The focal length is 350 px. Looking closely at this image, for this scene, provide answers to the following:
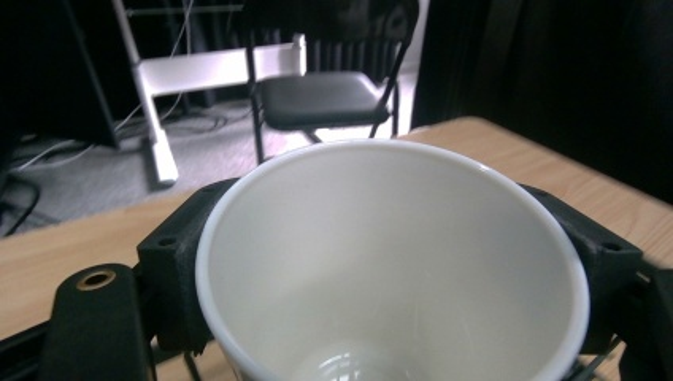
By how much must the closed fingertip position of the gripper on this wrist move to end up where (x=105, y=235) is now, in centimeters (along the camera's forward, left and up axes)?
(18.5, 21.1, -3.2)

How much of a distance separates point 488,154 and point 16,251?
0.489 meters

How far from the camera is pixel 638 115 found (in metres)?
1.000

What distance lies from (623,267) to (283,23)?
0.889 meters

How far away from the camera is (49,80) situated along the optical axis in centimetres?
127.7

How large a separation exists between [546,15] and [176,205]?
1.371 meters

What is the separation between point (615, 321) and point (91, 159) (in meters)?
1.956

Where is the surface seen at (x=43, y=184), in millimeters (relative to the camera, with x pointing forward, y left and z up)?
(1427, 1224, 25)

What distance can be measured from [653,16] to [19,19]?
195.0 centimetres

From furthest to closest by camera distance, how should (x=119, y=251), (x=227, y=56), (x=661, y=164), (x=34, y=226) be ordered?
(x=227, y=56) → (x=34, y=226) → (x=661, y=164) → (x=119, y=251)

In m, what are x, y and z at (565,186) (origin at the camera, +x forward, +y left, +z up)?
(0.382, -0.256, 0.005)

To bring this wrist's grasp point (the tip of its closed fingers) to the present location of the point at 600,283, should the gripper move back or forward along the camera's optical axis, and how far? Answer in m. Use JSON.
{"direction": "back", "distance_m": 0.045}

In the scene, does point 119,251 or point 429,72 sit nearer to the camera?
point 119,251

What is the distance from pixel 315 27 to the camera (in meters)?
0.850

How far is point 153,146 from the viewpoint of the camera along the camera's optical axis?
160.1 cm

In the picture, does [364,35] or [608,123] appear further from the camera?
[608,123]

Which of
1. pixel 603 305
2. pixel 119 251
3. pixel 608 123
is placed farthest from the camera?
pixel 608 123

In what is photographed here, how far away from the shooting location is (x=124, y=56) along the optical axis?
166.8 cm

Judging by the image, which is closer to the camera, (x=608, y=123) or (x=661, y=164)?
(x=661, y=164)

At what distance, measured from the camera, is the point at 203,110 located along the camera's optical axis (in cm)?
204.7

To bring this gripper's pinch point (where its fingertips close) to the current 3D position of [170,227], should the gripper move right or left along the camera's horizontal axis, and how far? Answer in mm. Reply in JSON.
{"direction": "left", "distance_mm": 45}

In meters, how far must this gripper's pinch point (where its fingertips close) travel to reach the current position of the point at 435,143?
0.373

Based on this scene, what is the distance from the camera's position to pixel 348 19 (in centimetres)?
86.2

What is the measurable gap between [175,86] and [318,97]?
905 mm

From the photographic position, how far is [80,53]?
1.160m

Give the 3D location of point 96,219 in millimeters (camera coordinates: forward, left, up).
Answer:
(315, 221, -27)

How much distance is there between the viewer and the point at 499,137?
478 mm
